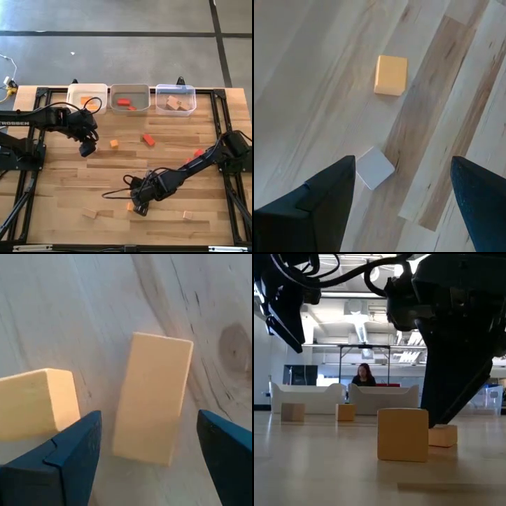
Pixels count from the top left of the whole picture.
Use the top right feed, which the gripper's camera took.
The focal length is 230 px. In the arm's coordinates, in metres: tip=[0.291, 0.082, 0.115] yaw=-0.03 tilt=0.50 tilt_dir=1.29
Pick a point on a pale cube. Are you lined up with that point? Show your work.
Pale cube: pixel (374, 168)
Going straight down, the gripper lands at: (384, 163)
Gap right in the image ≈ -0.009 m
Gap up in the image ≈ -0.004 m
Image right, in the arm's axes = (cos(yaw), sin(yaw)) = (cos(-0.03), sin(-0.03)) = (1.000, -0.030)
Image up, in the arm's axes = (-sin(yaw), cos(yaw)) = (0.030, 1.000)
Move = gap right · image right + gap up · image up = -0.009 · (1.000, -0.030) + (-0.004) · (0.030, 1.000) = (-0.009, -0.004) m
Target = tip + move = (0.291, 0.082) + (-0.009, -0.004) = (0.282, 0.078) m
Length of the move = √((-0.009)² + (-0.004)²) = 0.010 m
Lined up (within 0.02 m)? 0.010 < 0.02, so yes
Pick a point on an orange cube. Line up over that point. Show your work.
Orange cube: pixel (390, 74)
Going straight down, the gripper lands at: (384, 163)
Gap right in the image ≈ 0.007 m
Gap up in the image ≈ 0.083 m
Image right, in the arm's axes = (cos(yaw), sin(yaw)) = (cos(-0.03), sin(-0.03)) = (1.000, -0.030)
Image up, in the arm's axes = (-sin(yaw), cos(yaw)) = (0.030, 1.000)
Move = gap right · image right + gap up · image up = 0.007 · (1.000, -0.030) + 0.083 · (0.030, 1.000) = (0.009, 0.083) m
Target = tip + move = (0.291, 0.082) + (0.009, 0.083) = (0.300, 0.165) m
Length of the move = √(0.009² + 0.083²) = 0.083 m
Lined up before the move (within 0.02 m)? 0.083 ≥ 0.02, so no
